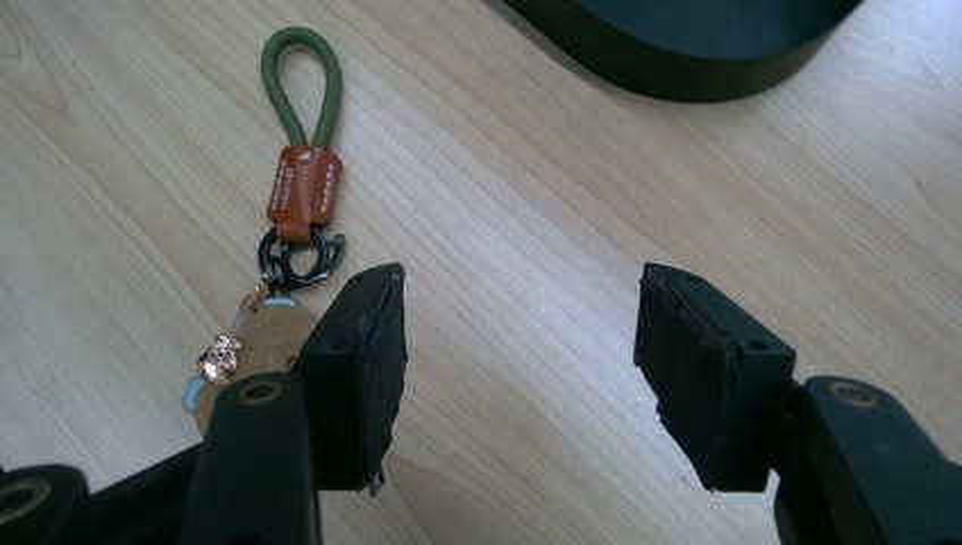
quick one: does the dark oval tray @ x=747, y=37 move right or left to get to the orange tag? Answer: left
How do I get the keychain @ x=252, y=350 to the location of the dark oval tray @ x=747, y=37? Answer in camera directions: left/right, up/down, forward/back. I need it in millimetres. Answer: right by 210; up by 139; forward by 42
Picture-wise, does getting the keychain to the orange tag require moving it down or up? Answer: up
